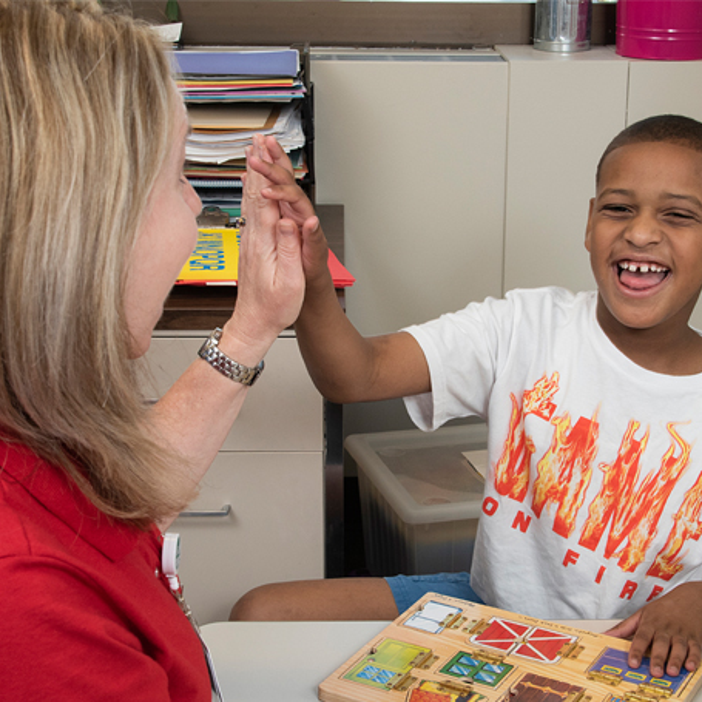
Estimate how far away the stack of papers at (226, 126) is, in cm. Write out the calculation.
Opposite edges: (231, 46), (231, 211)
Actual size ≈ 30.7 cm
Size in the image = 211 − 46 = 165 px
Focal length ≈ 960 px
Distance from the camera = focal length × actual size / size in the image = 960 × 30.7 / 165 = 178.6 cm
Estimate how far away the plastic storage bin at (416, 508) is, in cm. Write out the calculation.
Opposite edges: (416, 429), (416, 574)
Actual size ≈ 29.7 cm
Size in the image = 574 − 429 = 145 px
Distance from the camera = focal length × actual size / size in the image = 960 × 29.7 / 145 = 196.6 cm
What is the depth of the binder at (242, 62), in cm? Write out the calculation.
Opposite edges: (173, 62), (299, 62)
Actual size ≈ 23.6 cm
Size in the image = 299 − 173 = 126 px
Distance from the camera = focal length × actual size / size in the image = 960 × 23.6 / 126 = 179.8 cm
